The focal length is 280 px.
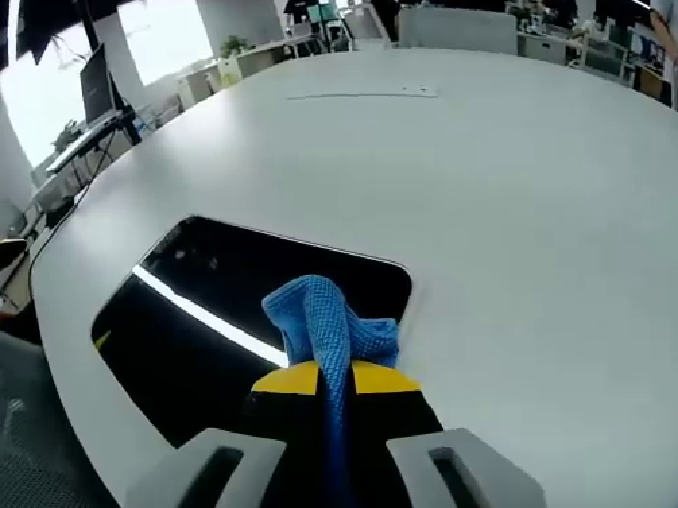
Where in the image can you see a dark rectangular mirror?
(219, 299)

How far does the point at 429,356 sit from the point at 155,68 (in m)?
5.21

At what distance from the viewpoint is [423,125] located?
1.017 feet

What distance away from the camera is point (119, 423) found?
119 mm

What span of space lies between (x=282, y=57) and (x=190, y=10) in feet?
7.22

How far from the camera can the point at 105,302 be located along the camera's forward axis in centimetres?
19.9

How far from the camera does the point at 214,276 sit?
19.3 cm

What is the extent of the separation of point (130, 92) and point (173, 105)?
2.715ft

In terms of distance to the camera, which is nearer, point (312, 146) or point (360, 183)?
point (360, 183)

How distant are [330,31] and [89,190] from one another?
14.374 feet

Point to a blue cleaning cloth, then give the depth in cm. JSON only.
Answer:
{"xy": [325, 320], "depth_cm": 11.4}

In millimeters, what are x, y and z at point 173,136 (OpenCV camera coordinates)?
(-383, -269, 538)

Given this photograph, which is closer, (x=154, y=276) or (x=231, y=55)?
(x=154, y=276)

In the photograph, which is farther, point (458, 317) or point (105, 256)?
point (105, 256)

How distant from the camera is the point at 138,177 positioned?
40.8 cm

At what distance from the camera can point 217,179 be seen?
30.9 cm

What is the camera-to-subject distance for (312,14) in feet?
9.30

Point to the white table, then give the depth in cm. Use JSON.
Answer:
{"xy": [520, 178], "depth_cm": 21.1}

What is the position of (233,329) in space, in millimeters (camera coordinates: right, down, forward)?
(-62, 46, 159)

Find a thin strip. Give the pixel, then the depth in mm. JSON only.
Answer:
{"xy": [359, 94], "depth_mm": 443}

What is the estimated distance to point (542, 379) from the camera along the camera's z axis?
105mm
